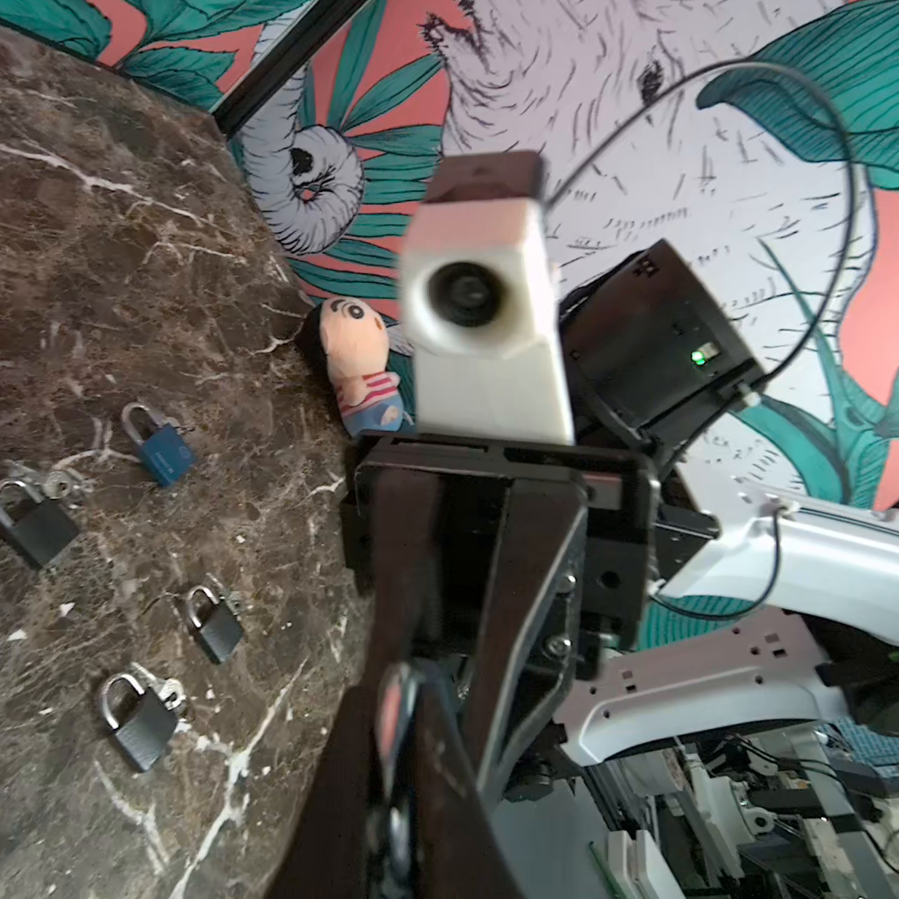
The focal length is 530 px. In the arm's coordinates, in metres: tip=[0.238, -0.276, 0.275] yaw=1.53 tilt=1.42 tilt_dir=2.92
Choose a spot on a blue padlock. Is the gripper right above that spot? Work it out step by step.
Blue padlock: at (163, 451)
Going straight down, the gripper lands: left of the image
Offset right in the image ~ 0.040 m
Offset up in the image ~ 0.250 m
Image right, in the arm's axes = (cos(yaw), sin(yaw)) = (cos(1.53), sin(1.53)) = (0.041, 0.999)
Image up, in the arm's axes = (-sin(yaw), cos(yaw)) = (-0.999, 0.041)
Move = offset right * image right + offset up * image up = 0.040 * (0.041, 0.999) + 0.250 * (-0.999, 0.041) = (-0.248, 0.050) m
Target = tip + move = (0.238, -0.276) + (-0.248, 0.050) = (-0.010, -0.226) m
Distance to move = sqrt((-0.248)**2 + 0.050**2) = 0.253 m
Lined up (within 0.02 m)? 0.253 >= 0.02, so no
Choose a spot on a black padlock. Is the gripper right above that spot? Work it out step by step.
Black padlock: at (42, 533)
Going straight down, the gripper lands: left of the image
Offset right in the image ~ -0.004 m
Offset up in the image ~ 0.155 m
Image right, in the arm's axes = (cos(yaw), sin(yaw)) = (cos(1.53), sin(1.53)) = (0.041, 0.999)
Image up, in the arm's axes = (-sin(yaw), cos(yaw)) = (-0.999, 0.041)
Move = offset right * image right + offset up * image up = -0.004 * (0.041, 0.999) + 0.155 * (-0.999, 0.041) = (-0.155, 0.002) m
Target = tip + move = (0.238, -0.276) + (-0.155, 0.002) = (0.083, -0.274) m
Distance to move = sqrt((-0.155)**2 + 0.002**2) = 0.155 m
Lined up (within 0.02 m)? 0.155 >= 0.02, so no
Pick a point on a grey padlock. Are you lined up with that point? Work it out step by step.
Grey padlock: at (147, 730)
Going straight down, the gripper lands: left of the image
Offset right in the image ~ 0.098 m
Offset up in the image ~ 0.086 m
Image right, in the arm's axes = (cos(yaw), sin(yaw)) = (cos(1.53), sin(1.53)) = (0.041, 0.999)
Image up, in the arm's axes = (-sin(yaw), cos(yaw)) = (-0.999, 0.041)
Move = offset right * image right + offset up * image up = 0.098 * (0.041, 0.999) + 0.086 * (-0.999, 0.041) = (-0.082, 0.101) m
Target = tip + move = (0.238, -0.276) + (-0.082, 0.101) = (0.156, -0.175) m
Distance to move = sqrt((-0.082)**2 + 0.101**2) = 0.130 m
Lined up (within 0.02 m)? 0.130 >= 0.02, so no
